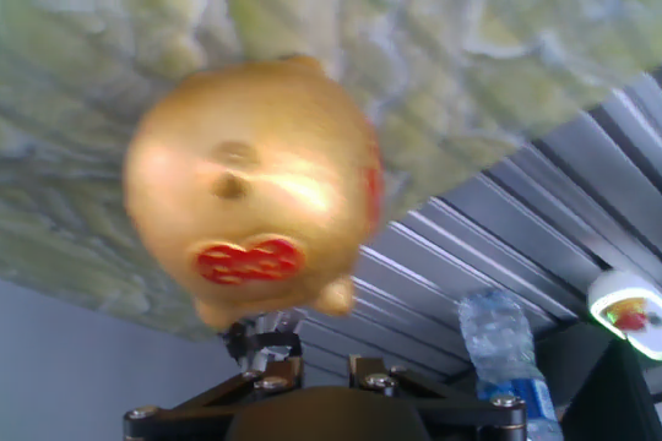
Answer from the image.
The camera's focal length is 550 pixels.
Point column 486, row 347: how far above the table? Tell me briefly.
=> Its height is 5.4 centimetres.
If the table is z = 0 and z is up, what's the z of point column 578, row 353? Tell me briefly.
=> It's 2.2 centimetres up.
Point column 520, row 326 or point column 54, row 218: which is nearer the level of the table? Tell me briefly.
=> It's point column 54, row 218.
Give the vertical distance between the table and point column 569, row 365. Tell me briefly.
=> Its height is 2.2 centimetres.
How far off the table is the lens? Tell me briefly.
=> It's 27.0 centimetres up.
